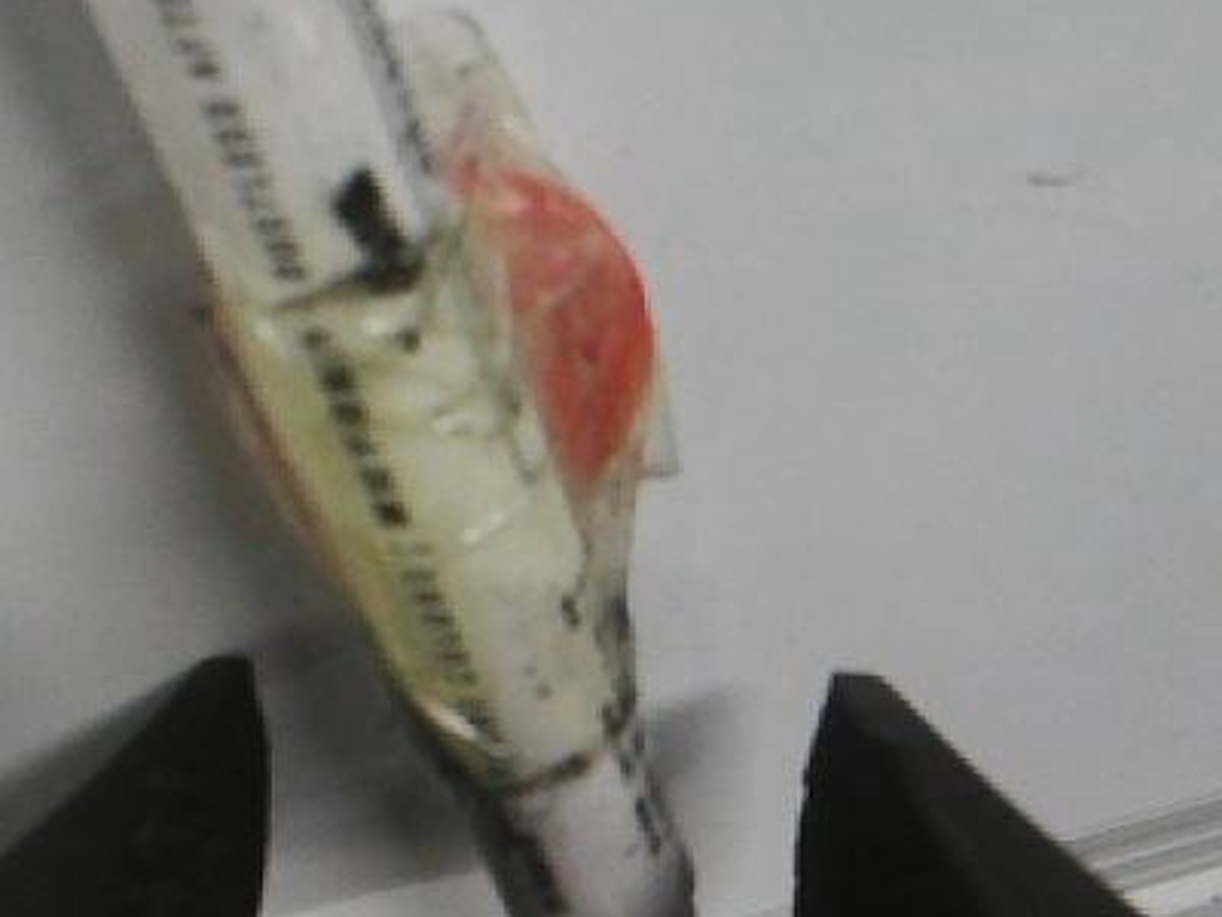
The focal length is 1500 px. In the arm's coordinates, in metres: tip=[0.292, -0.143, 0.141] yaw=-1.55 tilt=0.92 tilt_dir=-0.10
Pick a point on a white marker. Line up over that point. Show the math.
White marker: at (450, 530)
Spot straight below the gripper: (534, 774)
Error right in the image ≈ -0.012 m
Error up in the image ≈ 0.005 m
Image right, in the arm's axes = (cos(yaw), sin(yaw)) = (cos(-1.55), sin(-1.55)) = (0.021, -1.000)
Image up, in the arm's axes = (-sin(yaw), cos(yaw)) = (1.000, 0.021)
Move = error right × image right + error up × image up = -0.012 × (0.021, -1.000) + 0.005 × (1.000, 0.021) = (0.005, 0.012) m
Target = tip + move = (0.292, -0.143) + (0.005, 0.012) = (0.297, -0.131) m
Distance to move = √(0.005² + 0.012²) = 0.013 m
Lined up before moving (within 0.02 m)? 0.013 < 0.02, so yes
